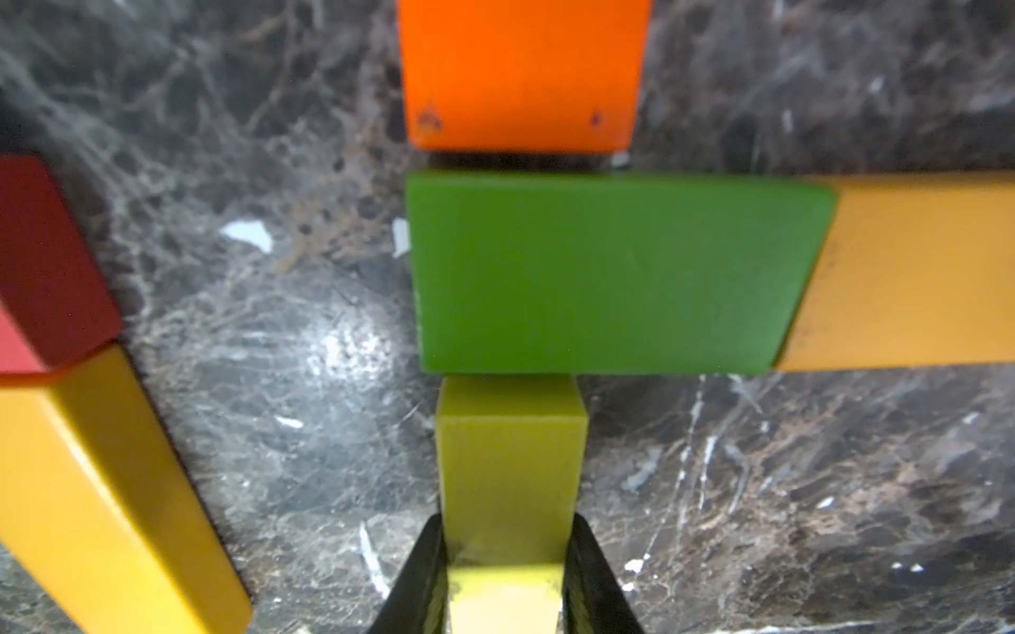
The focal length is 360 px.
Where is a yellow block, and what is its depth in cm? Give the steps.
Pixel: (511, 465)
Endpoints: (440, 504), (575, 504)
Size in pixels = 575 - 440 = 135 px
Real size ~ 2.8 cm
Distance = focal length * real size / size in pixels = 360 * 2.8 / 135 = 7.5 cm
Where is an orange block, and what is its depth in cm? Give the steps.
Pixel: (523, 72)
Endpoints: (402, 77), (640, 77)
Size in pixels = 640 - 402 = 238 px
Real size ~ 2.9 cm
Distance = focal length * real size / size in pixels = 360 * 2.9 / 238 = 4.4 cm
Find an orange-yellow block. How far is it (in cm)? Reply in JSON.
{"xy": [905, 270], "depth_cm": 5.5}
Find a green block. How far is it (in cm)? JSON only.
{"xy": [605, 276], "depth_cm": 5.4}
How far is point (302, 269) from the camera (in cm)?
6.6
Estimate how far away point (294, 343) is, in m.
0.073
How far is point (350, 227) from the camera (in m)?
0.064
